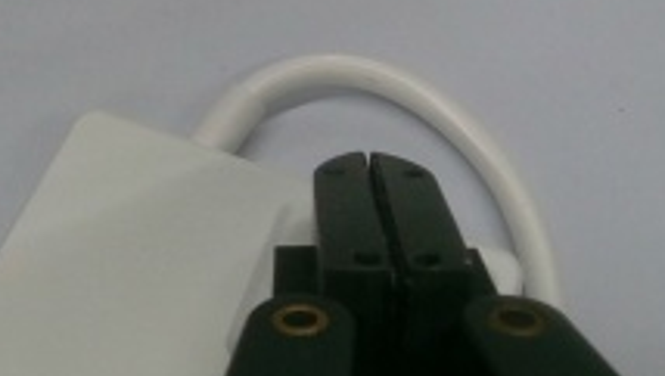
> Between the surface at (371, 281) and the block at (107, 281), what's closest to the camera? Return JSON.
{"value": "surface at (371, 281)"}
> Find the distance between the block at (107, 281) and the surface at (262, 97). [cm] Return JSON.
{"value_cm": 5.6}
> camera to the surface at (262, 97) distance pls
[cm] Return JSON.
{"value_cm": 14.9}
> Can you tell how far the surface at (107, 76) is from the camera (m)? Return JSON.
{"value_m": 0.156}
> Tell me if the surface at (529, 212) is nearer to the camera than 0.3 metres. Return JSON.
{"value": true}
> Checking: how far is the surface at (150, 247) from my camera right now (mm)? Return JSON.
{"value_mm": 114}
